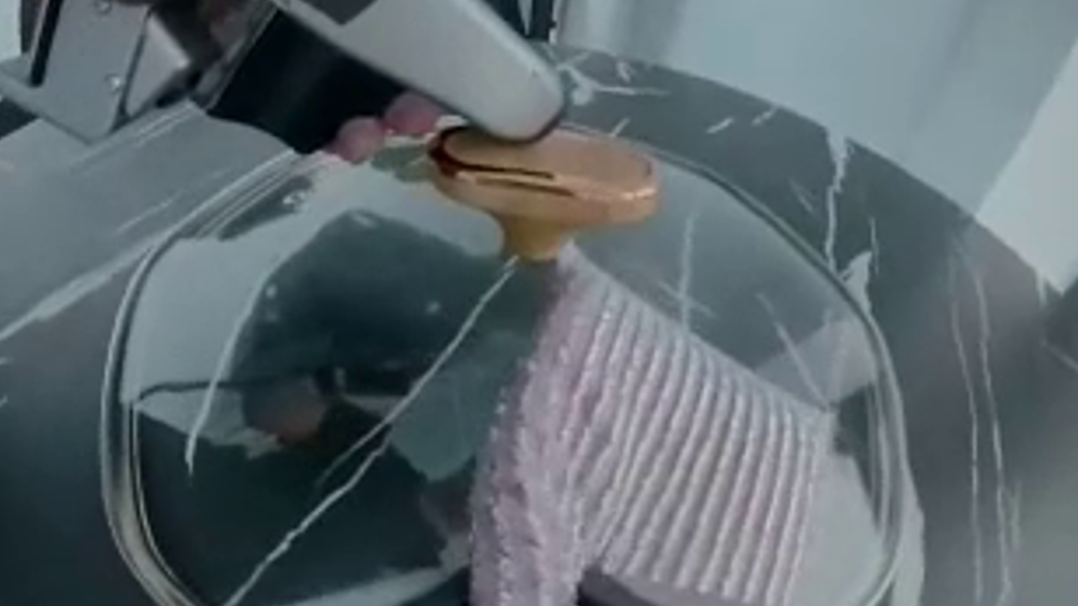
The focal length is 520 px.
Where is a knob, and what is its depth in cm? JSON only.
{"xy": [565, 187], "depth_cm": 15.5}
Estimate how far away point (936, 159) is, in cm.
38.2
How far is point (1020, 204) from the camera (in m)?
0.339
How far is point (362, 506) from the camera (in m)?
0.143
